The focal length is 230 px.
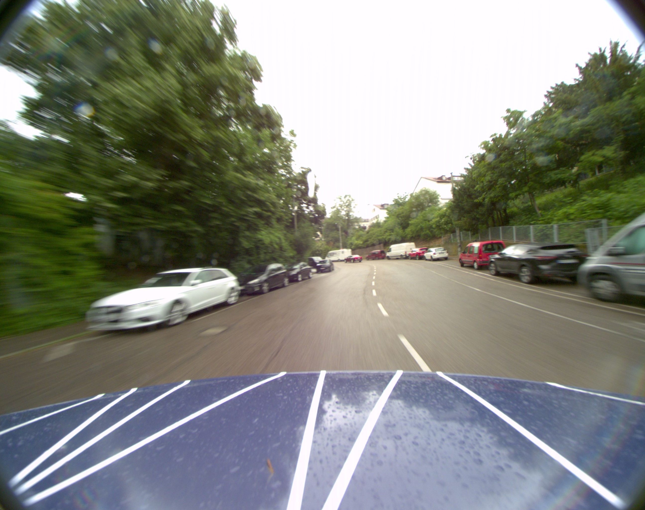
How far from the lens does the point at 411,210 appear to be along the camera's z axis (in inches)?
1856

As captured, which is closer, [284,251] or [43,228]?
[43,228]

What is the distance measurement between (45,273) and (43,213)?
6.01ft

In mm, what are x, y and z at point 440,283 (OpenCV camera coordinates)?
(5833, 1278, 11371)

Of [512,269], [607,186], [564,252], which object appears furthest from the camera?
[607,186]

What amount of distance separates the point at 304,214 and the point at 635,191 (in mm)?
26447

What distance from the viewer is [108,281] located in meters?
9.72

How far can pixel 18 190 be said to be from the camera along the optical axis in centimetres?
629

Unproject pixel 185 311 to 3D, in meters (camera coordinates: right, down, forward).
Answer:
(-3.67, 1.43, 5.99)

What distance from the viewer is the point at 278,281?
12332mm

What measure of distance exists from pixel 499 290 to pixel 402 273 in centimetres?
842

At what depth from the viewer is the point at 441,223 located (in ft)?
102

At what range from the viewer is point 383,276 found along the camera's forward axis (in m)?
15.6

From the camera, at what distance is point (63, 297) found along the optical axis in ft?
21.7

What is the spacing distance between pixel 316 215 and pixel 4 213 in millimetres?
31603

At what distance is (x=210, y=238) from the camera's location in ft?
57.6

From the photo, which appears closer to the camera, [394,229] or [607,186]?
[607,186]

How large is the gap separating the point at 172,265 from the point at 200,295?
10852 mm

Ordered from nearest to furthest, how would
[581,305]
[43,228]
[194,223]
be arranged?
[581,305], [43,228], [194,223]

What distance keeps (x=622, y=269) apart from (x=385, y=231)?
4828cm

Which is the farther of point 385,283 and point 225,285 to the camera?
point 385,283

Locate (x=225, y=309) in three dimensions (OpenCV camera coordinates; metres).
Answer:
(-3.55, 1.86, 8.18)

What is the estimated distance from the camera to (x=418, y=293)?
9.06 metres
